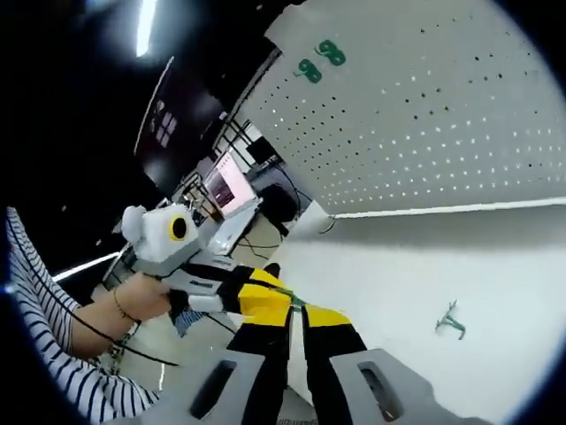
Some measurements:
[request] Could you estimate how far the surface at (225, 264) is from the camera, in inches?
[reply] 8.1 in
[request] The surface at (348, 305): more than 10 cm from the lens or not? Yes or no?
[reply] yes
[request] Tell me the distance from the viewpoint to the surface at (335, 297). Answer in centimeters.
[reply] 30.8 cm
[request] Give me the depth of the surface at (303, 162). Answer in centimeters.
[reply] 41.2 cm
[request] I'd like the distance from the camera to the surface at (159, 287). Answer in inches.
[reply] 6.1 in
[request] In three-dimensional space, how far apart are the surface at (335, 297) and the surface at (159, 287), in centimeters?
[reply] 27.7 cm
